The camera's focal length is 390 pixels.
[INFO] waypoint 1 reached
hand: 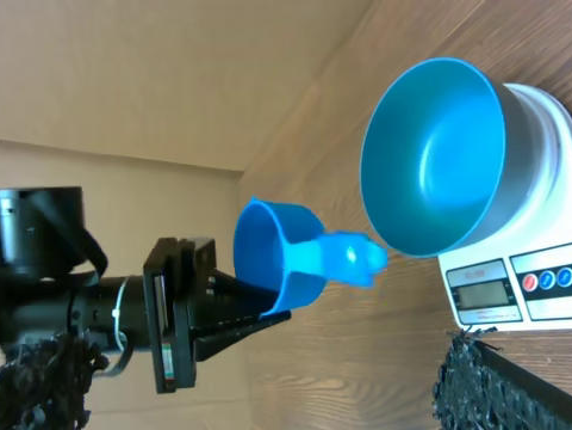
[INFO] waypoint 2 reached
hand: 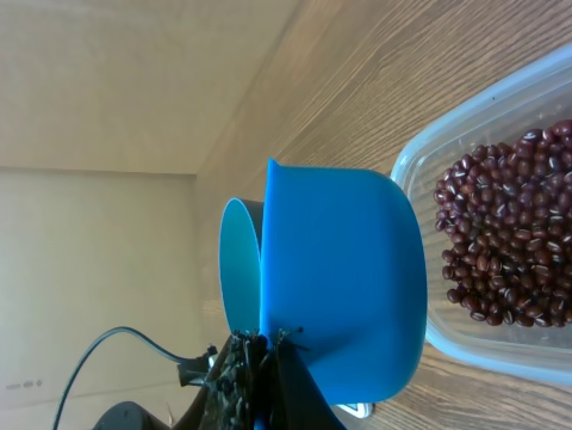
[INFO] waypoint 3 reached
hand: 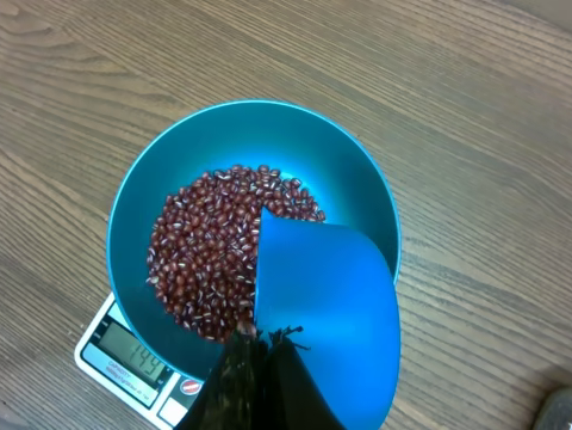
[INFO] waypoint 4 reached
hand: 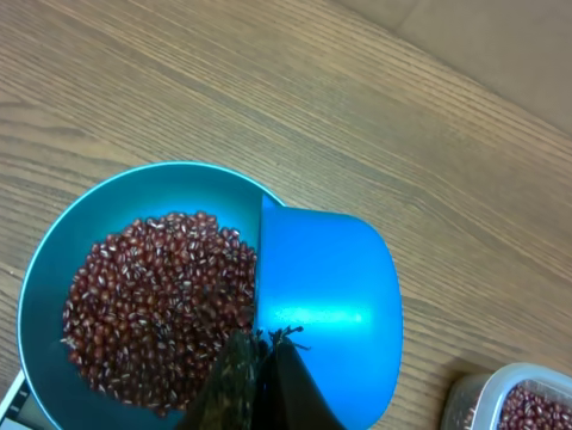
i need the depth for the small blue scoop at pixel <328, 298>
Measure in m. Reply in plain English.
Somewhere near 0.107 m.
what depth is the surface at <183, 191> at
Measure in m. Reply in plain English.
0.260 m, roughly.
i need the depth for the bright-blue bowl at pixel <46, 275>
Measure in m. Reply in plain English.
Somewhere near 0.207 m.
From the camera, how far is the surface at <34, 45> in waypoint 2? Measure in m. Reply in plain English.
Roughly 0.518 m from the viewpoint.
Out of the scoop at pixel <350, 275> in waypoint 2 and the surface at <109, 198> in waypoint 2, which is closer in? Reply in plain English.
Looks like the scoop at pixel <350, 275> in waypoint 2.
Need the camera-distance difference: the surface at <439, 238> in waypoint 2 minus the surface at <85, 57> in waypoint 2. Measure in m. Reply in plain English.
Close to -0.319 m.
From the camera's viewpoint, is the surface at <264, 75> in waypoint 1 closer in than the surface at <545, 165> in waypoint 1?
No
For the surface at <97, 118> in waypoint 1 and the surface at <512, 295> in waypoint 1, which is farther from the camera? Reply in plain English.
The surface at <97, 118> in waypoint 1, I'd say.
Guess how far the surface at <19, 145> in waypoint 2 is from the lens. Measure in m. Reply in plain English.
0.800 m from the camera.
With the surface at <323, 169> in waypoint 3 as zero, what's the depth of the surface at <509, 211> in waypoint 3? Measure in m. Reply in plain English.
by 0.064 m
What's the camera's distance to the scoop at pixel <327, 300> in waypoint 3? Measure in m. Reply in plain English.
Approximately 0.109 m.
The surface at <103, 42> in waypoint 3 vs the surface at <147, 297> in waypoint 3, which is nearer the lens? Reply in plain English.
That's the surface at <147, 297> in waypoint 3.
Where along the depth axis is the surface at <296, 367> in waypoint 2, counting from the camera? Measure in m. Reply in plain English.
Approximately 0.074 m.
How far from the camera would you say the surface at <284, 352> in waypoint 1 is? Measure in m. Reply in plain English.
Somewhere near 0.794 m.
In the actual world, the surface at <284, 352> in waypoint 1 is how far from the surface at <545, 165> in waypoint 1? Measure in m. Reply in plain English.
Around 0.622 m, point to point.
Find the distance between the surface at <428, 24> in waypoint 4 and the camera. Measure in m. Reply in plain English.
Looks like 0.397 m.
